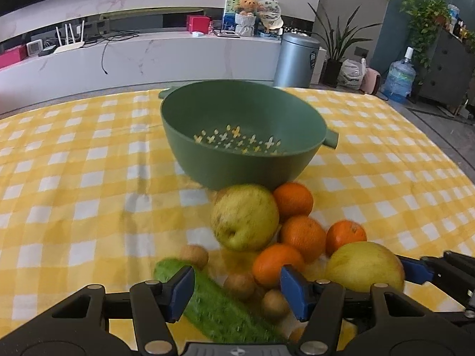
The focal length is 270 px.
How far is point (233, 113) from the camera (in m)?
0.38
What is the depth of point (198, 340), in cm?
18.8
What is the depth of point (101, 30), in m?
1.30
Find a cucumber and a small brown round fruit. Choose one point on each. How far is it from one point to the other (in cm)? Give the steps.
Cucumber: at (223, 320), depth ≈ 17.1 cm
Small brown round fruit: at (195, 255), depth ≈ 22.5 cm
Offset in the image plane ≈ 4.5 cm
Depth offset = 22.5 - 17.1 = 5.4 cm
Straight-line distance = √(offset in the image plane² + depth offset²) = √(4.5² + 5.4²) = 7.0 cm
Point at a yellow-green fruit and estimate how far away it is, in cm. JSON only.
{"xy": [359, 264], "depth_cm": 16.0}
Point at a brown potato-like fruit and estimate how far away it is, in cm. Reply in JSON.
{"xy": [274, 304], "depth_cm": 19.9}
